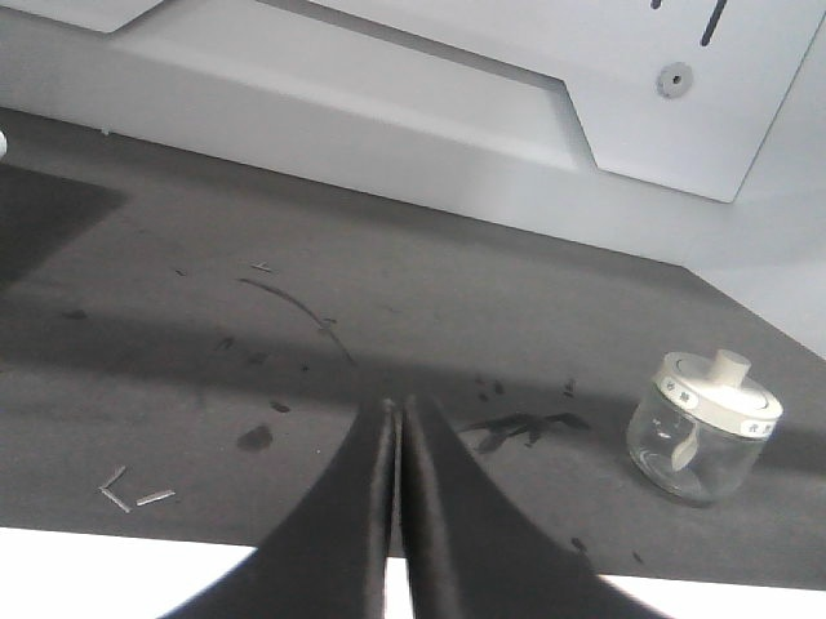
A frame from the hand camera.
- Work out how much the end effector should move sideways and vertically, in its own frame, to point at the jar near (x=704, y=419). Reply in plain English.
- Aligning the claw with the jar near (x=704, y=419) in the gripper's own frame takes 20.3 cm to the right and 16.8 cm down.
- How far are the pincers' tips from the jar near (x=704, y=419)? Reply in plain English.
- The straight-line distance between the gripper tips and the jar near (x=704, y=419) is 36.7 cm.
